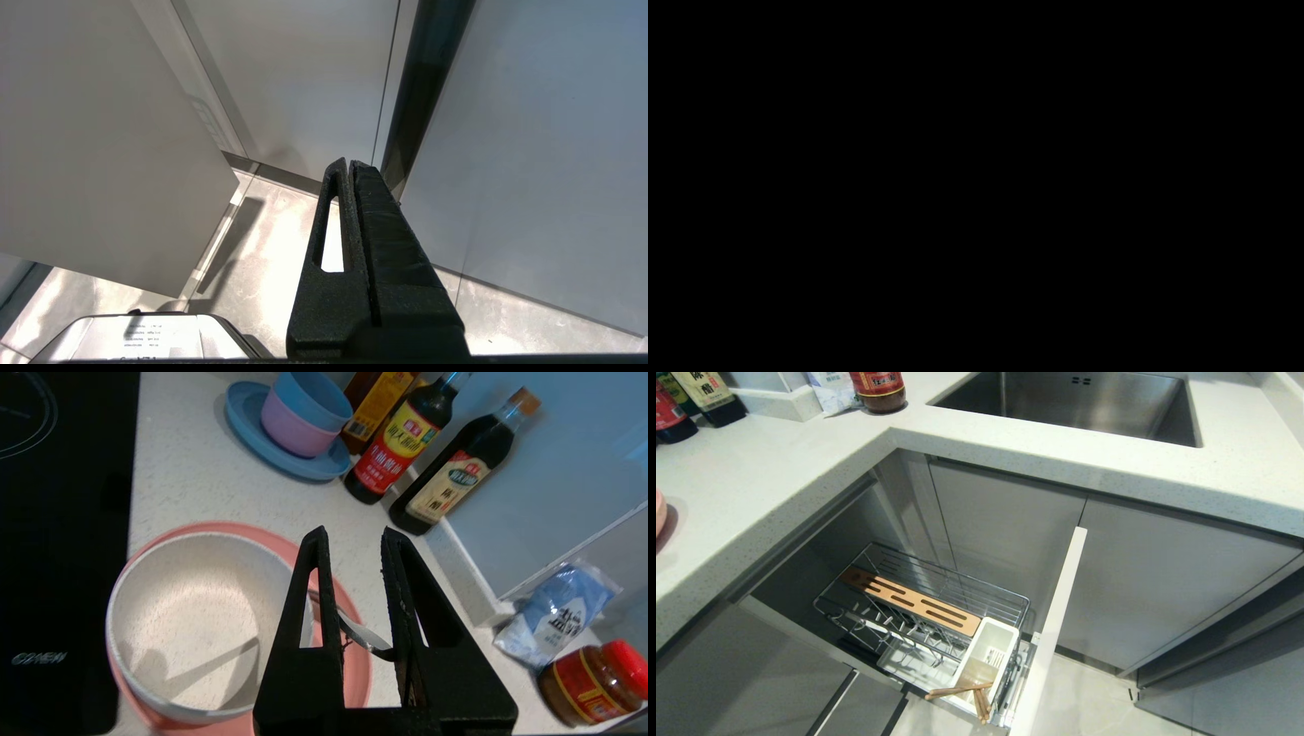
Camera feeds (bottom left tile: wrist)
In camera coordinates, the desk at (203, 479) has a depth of 36.9 cm.
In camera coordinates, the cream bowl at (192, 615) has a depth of 26.2 cm.
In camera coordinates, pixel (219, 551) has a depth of 27.5 cm.
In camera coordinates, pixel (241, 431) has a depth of 44.2 cm.
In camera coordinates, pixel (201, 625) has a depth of 26.1 cm.
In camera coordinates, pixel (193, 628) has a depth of 25.7 cm.
